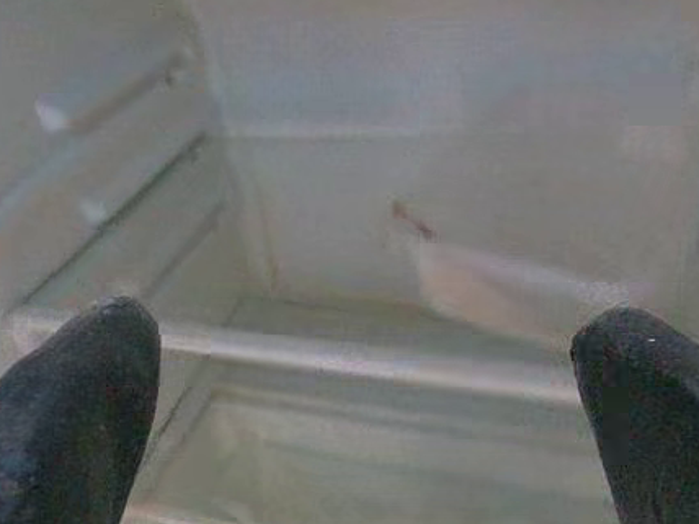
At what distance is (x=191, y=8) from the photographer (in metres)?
0.453

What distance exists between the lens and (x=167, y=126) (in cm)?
45.0

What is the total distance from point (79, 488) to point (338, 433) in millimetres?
451

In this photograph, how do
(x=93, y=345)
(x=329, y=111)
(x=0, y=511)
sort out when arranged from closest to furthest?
(x=0, y=511), (x=93, y=345), (x=329, y=111)

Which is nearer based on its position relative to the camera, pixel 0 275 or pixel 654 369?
pixel 654 369

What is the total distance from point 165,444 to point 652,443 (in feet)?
1.491

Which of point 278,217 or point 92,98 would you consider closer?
point 92,98

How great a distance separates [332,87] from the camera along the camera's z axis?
0.452 m

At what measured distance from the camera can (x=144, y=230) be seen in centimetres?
43.8

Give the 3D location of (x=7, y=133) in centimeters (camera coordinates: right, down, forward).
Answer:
(-17.4, -6.6, 33.0)

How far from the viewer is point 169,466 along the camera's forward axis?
0.474m

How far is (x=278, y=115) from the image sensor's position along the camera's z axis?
0.479 metres

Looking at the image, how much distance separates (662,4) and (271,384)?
36.7 cm

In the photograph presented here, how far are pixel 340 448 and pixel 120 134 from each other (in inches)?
11.01

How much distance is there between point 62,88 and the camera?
14.25 inches

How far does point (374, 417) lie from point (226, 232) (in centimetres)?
19.0

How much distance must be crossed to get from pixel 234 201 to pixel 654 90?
30.9 cm

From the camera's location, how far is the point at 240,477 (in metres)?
0.522

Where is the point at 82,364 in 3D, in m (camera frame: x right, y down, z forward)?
(-0.031, 0.012, 0.075)

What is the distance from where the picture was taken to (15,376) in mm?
71

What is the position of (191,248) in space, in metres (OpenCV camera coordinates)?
(-0.119, -0.010, 0.492)

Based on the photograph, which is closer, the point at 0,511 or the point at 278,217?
the point at 0,511

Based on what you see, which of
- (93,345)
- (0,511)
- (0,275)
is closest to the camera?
(0,511)
